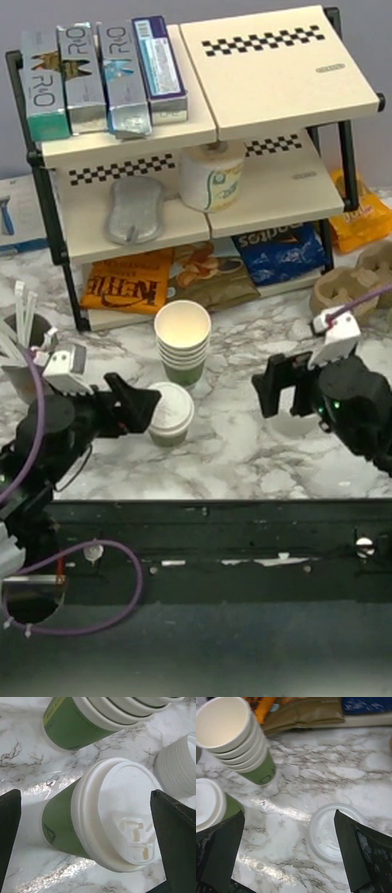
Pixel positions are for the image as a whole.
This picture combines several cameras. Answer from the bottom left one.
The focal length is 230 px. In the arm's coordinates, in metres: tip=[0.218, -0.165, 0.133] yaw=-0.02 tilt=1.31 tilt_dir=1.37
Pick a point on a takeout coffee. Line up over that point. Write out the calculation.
Takeout coffee: at (102, 822)
Spot straight below the gripper: (76, 799)
Offset right in the picture ~ 0.014 m
Offset up in the picture ~ -0.016 m
Picture right, in the arm's axes = (cos(yaw), sin(yaw)) = (cos(-0.02), sin(-0.02)) = (1.000, -0.020)
Picture up, in the arm's axes = (-sin(yaw), cos(yaw)) = (0.020, 1.000)
Move = offset right * picture right + offset up * picture up = 0.014 * (1.000, -0.020) + (-0.016) * (0.020, 1.000) = (0.014, -0.016) m
Goal = tip + move = (0.218, -0.165) + (0.014, -0.016) = (0.232, -0.181) m
Distance to move = sqrt(0.014**2 + (-0.016)**2) = 0.021 m
Lined up already (within 0.02 m)? 0.021 >= 0.02, so no
